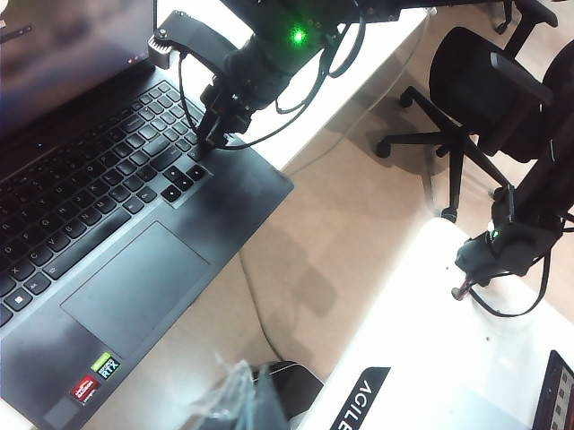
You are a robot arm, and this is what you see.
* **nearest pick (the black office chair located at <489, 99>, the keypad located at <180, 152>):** keypad
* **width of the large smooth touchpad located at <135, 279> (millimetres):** 77
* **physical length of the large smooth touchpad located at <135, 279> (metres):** 0.118
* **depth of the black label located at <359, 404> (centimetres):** 44.5
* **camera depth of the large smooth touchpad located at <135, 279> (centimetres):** 39.9
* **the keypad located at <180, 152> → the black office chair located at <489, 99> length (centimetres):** 131.5
